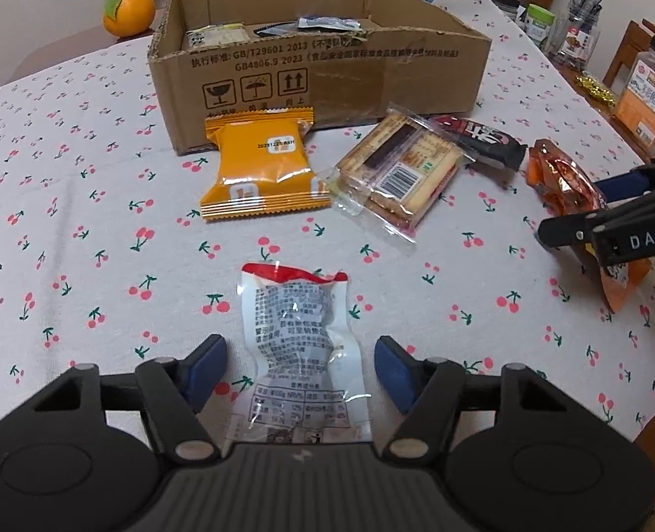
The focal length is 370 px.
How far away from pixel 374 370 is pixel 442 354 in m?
0.04

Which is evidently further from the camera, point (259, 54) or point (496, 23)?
point (496, 23)

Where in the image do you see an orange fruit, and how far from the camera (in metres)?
(128,12), 0.354 metres

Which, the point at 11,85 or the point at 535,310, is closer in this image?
the point at 535,310

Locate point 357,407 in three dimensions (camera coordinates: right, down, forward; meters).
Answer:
(0.013, 0.058, 0.142)

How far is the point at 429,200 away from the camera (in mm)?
202

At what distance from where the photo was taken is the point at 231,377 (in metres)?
0.15

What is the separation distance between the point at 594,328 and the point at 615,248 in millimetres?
62

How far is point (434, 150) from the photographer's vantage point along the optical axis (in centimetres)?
21.6

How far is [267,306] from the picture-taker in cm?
15.7

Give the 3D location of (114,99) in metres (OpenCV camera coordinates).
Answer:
(-0.203, -0.161, 0.281)

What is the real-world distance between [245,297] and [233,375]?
0.119 ft

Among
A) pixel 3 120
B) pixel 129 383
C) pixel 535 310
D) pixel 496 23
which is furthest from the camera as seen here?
pixel 496 23

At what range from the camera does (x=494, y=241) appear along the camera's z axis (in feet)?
0.69

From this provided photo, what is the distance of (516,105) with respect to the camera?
31.6cm

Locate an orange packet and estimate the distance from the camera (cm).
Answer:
[265,166], 19.3 cm

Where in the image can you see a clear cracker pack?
(397,170)

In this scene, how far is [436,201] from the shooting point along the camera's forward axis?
8.84 inches

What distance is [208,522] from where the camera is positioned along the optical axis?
0.136ft

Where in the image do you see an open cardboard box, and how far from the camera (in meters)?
(321, 75), 0.216 meters

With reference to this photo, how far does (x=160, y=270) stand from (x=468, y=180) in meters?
0.21
